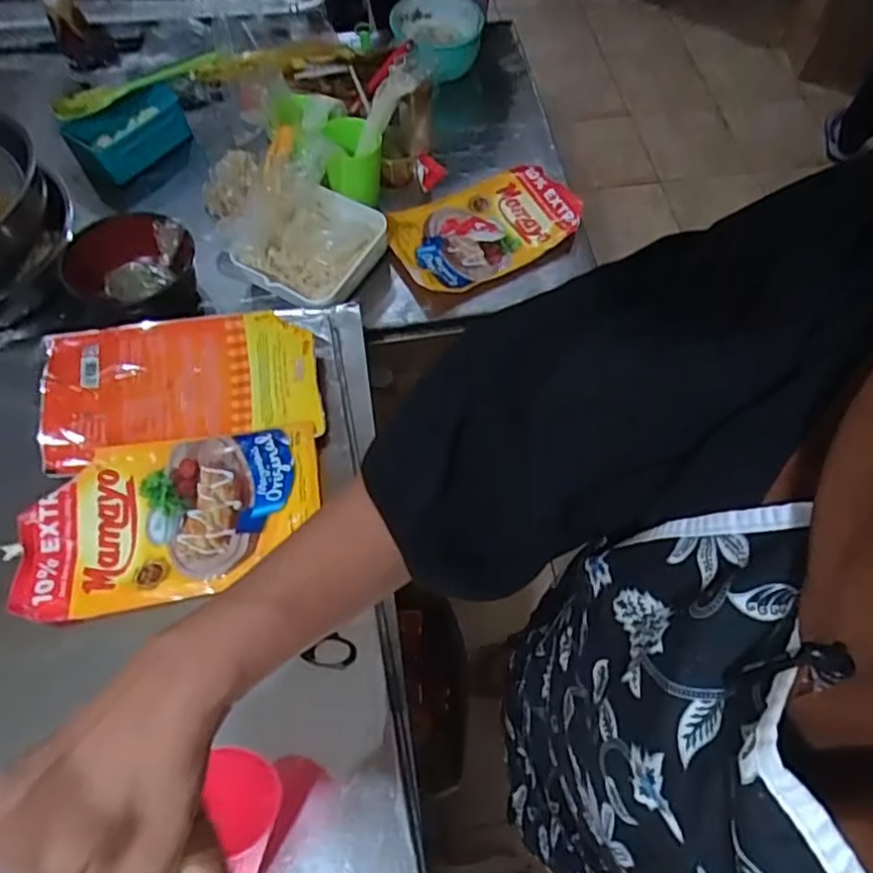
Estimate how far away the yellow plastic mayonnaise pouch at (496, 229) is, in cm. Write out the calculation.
Edges: (400, 263), (577, 196)
True span ≈ 25.1 cm
Apparent span = √((577 - 400)² + (263 - 196)²) = 189 px
Focal length ≈ 660 px
Depth = focal length · true span / apparent span = 660 · 25.1 / 189 = 87.7 cm
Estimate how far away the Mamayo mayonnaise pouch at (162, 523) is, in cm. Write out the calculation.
Edges: (19, 545), (321, 494)
True span ≈ 27.7 cm
Apparent span = √((321 - 19)² + (545 - 494)²) = 306 px
Depth = focal length · true span / apparent span = 660 · 27.7 / 306 = 59.7 cm
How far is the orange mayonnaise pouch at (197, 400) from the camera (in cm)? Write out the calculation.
Edges: (39, 408), (317, 368)
True span ≈ 27.6 cm
Apparent span = √((317 - 39)² + (408 - 368)²) = 281 px
Depth = focal length · true span / apparent span = 660 · 27.6 / 281 = 64.8 cm
